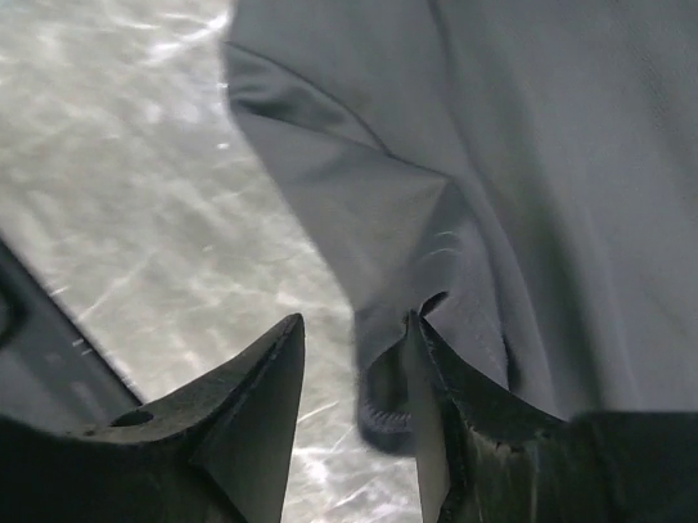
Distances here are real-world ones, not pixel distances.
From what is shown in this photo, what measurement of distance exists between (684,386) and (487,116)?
0.411ft

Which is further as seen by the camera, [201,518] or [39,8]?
[39,8]

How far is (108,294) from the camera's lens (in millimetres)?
242

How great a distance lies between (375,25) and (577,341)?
0.143 m

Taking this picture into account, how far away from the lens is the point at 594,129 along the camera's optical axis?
0.175 m

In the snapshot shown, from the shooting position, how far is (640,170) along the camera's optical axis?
0.568 ft

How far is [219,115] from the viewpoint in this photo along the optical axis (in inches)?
8.32

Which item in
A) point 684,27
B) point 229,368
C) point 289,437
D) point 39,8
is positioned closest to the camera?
point 229,368

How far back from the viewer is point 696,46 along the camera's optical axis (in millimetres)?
162

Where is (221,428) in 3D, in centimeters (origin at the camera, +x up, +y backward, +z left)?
(-2.4, -7.2, 1.8)

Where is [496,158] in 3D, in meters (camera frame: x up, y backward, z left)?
(0.039, -0.188, -0.056)

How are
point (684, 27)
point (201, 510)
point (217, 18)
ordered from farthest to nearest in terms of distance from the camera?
1. point (217, 18)
2. point (684, 27)
3. point (201, 510)

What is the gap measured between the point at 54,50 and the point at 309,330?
0.167 metres

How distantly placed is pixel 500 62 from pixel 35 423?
278 mm

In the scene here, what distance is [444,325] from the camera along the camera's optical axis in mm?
193

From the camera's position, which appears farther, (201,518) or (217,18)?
(217,18)

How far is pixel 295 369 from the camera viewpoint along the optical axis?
134 millimetres

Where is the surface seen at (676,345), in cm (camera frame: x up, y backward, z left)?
(-3.1, -18.1, -12.2)

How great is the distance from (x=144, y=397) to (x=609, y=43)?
0.813 feet

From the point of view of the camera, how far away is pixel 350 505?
0.747ft

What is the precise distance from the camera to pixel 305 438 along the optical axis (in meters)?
0.228

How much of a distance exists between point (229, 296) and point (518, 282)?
0.123 metres
